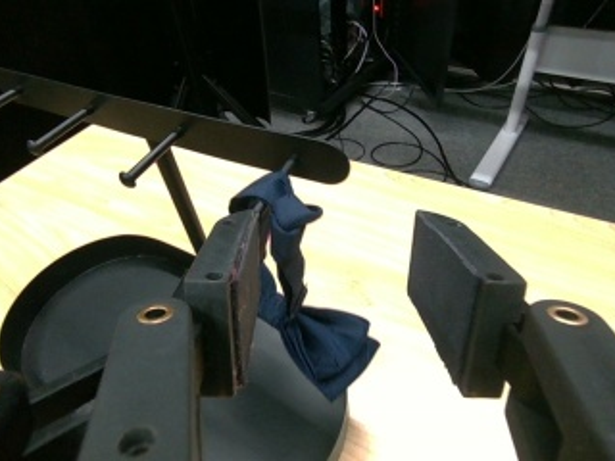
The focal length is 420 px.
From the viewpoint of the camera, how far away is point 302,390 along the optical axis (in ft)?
0.959

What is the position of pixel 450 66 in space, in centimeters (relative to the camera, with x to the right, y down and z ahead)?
(68.3, -78.7, 200.1)

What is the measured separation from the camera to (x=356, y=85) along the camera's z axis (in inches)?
69.57

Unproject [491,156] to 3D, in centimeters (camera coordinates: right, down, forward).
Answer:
(62.9, -25.4, 143.9)

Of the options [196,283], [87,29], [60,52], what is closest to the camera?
[196,283]

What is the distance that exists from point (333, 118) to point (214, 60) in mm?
528

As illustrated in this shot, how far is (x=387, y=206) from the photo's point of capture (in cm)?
42.5

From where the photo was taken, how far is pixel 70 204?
1.591 ft

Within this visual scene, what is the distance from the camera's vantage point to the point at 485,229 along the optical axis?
1.273ft

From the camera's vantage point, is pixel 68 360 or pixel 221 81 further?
pixel 221 81

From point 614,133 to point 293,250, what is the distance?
5.910 ft

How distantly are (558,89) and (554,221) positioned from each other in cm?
170.2

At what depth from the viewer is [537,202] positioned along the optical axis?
51.99 inches

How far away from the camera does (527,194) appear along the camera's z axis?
1352 millimetres

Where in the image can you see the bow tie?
(304, 308)

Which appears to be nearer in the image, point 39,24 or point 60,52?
point 39,24

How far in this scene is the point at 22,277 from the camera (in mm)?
409

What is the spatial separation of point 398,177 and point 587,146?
139.2cm
